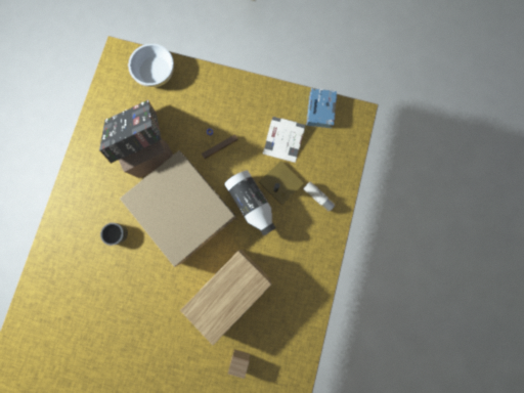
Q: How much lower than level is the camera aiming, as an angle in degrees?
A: Roughly 83 degrees
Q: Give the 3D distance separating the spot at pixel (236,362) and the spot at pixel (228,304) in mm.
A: Roughly 117 mm
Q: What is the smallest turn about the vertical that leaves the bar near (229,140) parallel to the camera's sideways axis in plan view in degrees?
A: Roughly 31 degrees
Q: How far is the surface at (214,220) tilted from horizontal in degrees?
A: Roughly 0 degrees
